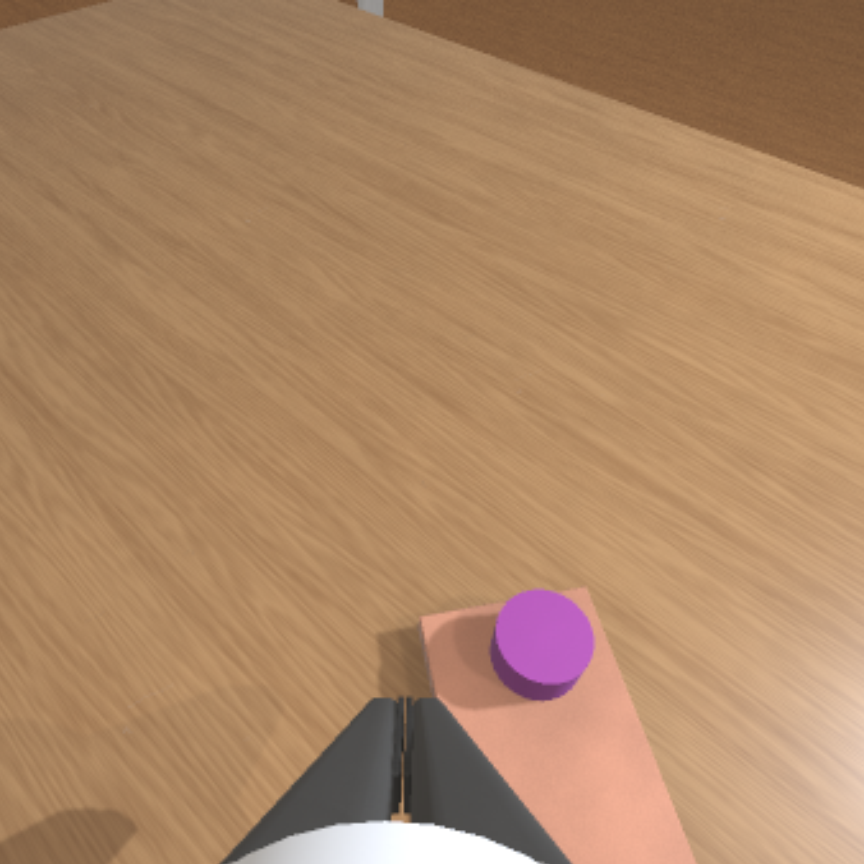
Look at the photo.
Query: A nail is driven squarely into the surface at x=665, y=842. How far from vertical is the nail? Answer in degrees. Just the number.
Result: 0
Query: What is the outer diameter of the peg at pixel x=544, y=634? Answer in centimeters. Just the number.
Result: 3.2
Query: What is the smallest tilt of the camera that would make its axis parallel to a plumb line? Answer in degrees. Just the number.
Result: 40
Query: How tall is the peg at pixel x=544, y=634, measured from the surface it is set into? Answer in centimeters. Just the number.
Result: 1.7
